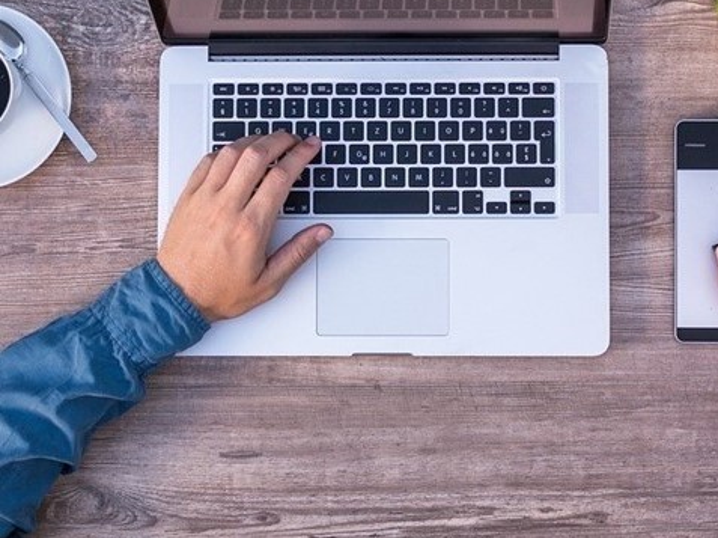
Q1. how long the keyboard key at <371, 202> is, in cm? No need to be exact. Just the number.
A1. 9

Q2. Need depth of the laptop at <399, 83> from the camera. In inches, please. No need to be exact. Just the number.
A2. 45

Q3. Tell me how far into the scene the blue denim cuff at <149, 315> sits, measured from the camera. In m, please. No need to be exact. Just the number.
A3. 1.10

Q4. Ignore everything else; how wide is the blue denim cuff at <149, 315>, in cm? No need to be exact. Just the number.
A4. 8

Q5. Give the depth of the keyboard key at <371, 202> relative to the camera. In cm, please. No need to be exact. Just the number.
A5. 113

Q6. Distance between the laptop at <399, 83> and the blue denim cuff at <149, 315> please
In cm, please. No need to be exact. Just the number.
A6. 27

